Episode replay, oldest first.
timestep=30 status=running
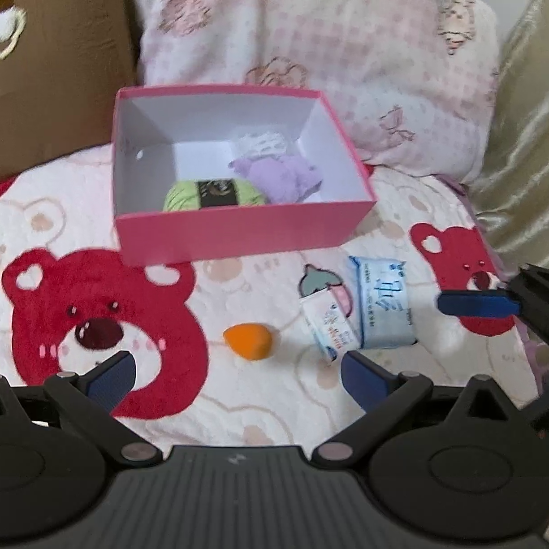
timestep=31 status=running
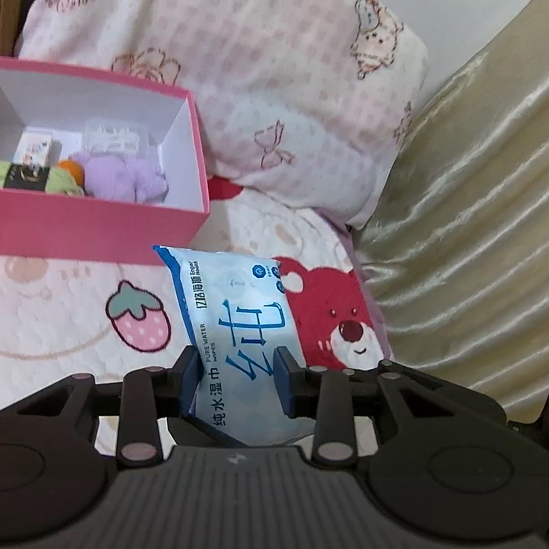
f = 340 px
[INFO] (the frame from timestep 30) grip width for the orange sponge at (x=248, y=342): 2.1 inches
